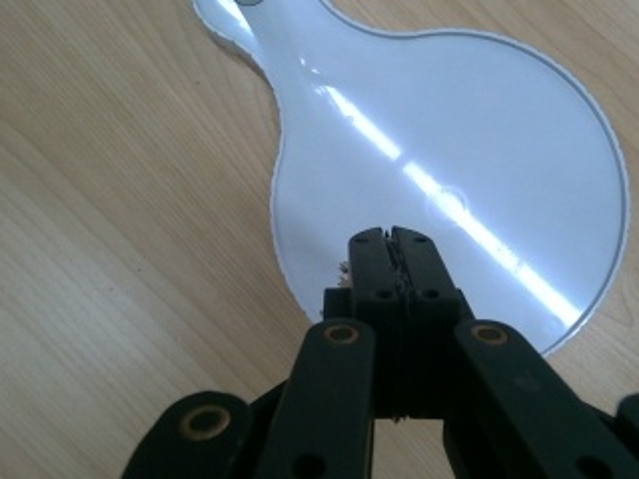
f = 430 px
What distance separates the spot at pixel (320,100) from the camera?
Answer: It's roughly 21 cm from the lens.
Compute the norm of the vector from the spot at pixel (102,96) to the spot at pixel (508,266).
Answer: It's about 22 cm.
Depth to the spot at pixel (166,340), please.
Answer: About 23 cm from the camera.
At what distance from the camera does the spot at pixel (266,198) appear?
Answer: Looks like 22 cm.
